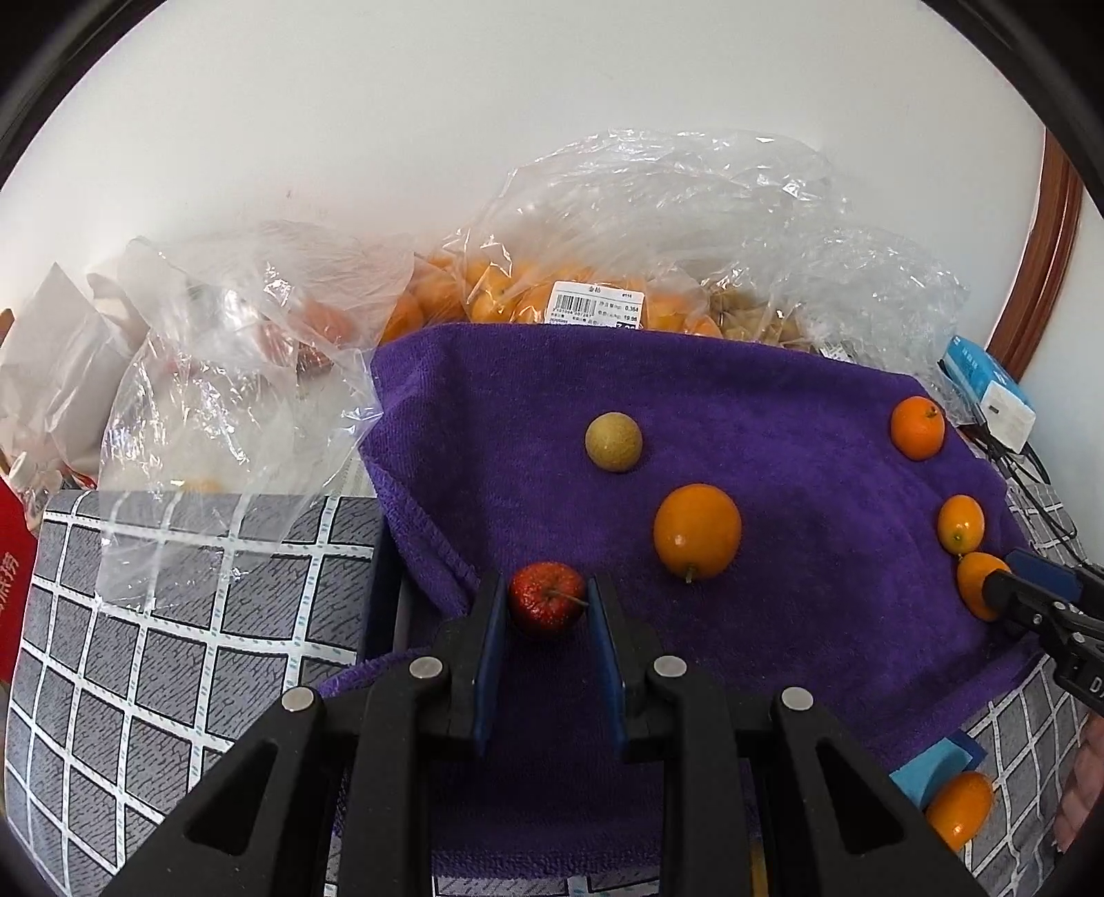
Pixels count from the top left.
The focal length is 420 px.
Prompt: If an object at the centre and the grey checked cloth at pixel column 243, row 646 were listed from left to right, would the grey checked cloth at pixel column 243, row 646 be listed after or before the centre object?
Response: before

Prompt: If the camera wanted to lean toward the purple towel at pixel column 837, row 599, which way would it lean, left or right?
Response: right

